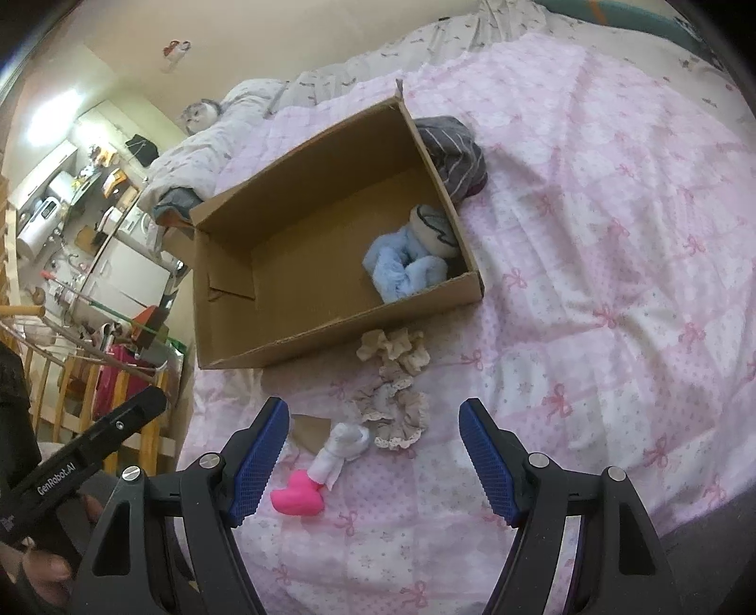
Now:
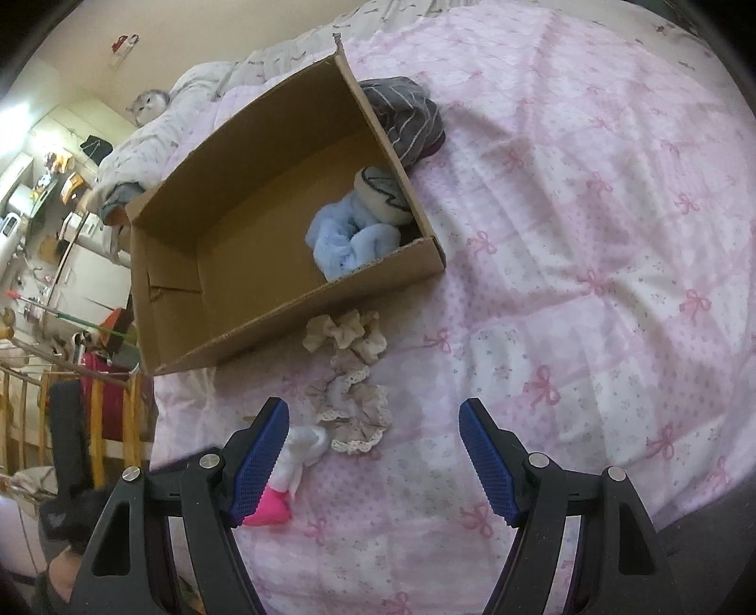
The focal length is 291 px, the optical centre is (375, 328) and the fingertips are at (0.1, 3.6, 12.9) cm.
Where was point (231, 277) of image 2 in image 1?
[286, 289]
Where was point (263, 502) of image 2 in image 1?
[298, 494]
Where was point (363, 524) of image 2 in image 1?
[392, 517]
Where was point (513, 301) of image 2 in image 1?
[538, 329]
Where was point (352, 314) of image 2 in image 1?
[401, 331]
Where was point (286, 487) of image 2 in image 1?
[324, 480]
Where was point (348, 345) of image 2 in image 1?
[396, 357]
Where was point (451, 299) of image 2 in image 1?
[486, 325]
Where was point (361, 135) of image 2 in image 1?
[416, 173]
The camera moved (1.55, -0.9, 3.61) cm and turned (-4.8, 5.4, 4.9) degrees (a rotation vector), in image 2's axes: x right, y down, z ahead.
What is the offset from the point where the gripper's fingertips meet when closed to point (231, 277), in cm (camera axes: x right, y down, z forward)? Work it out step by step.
Match in image 1: (286, 289)
Lens distortion: too large to triangulate
Estimated depth: about 30.3 cm
Right of the camera: about -16.7 cm
Down from the camera: about -5.8 cm
From the fingertips = (right, down, depth) - fingertips = (-16.7, -5.8, 30.3) - (0.1, 3.6, 12.9) = (-16.8, -9.4, 17.4) cm
Between the fingers? no
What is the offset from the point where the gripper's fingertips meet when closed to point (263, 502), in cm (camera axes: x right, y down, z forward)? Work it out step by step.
Match in image 1: (298, 494)
Lens distortion: too large to triangulate
Estimated depth: about 19.1 cm
Right of the camera: about -9.0 cm
Down from the camera: about 14.0 cm
From the fingertips = (right, down, depth) - fingertips = (-9.0, 14.0, 19.1) - (0.1, 3.6, 12.9) = (-9.1, 10.4, 6.2) cm
Between the fingers? no
